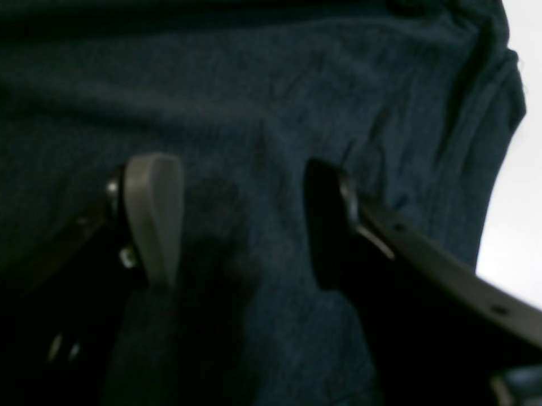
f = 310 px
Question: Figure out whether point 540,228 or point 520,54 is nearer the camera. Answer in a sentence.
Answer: The nearer one is point 540,228.

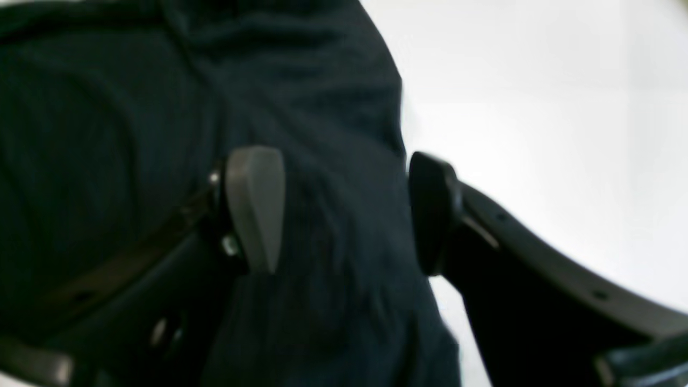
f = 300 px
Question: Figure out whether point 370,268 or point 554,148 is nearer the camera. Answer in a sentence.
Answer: The nearer one is point 370,268.

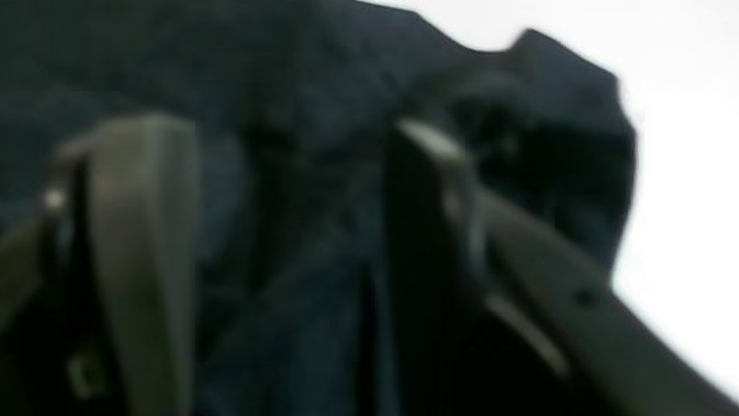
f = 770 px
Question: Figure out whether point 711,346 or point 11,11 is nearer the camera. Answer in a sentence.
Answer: The nearer one is point 11,11.

